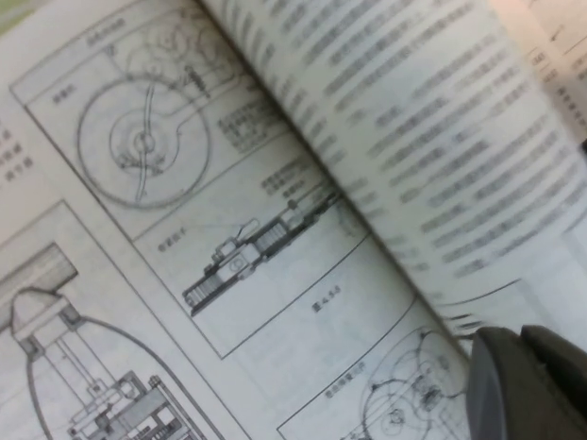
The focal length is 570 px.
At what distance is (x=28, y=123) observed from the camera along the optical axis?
182 mm

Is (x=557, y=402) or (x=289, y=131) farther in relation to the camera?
(x=289, y=131)

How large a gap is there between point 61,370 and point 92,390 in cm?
1.1

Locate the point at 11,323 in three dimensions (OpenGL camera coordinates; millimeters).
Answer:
(-87, -32, -177)

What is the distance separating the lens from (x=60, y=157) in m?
0.182

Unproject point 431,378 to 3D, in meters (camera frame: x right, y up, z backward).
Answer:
(0.047, -0.054, -0.194)

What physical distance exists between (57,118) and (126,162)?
1.01 inches

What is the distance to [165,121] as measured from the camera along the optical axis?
186mm

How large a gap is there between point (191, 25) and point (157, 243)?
74mm

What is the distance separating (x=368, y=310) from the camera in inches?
7.48

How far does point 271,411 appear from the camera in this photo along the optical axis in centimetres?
18.2

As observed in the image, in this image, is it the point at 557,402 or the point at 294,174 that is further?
the point at 294,174

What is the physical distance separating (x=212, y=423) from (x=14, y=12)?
145 millimetres

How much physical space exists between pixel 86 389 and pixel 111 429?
15mm

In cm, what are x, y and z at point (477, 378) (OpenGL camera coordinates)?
(3.4, -2.9, -10.5)

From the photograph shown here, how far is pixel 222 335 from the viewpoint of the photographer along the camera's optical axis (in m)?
0.182

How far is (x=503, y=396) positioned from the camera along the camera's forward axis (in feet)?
0.272

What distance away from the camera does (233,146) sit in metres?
0.189

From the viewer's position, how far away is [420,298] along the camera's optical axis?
0.650ft

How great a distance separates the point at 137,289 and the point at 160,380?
3.0 cm
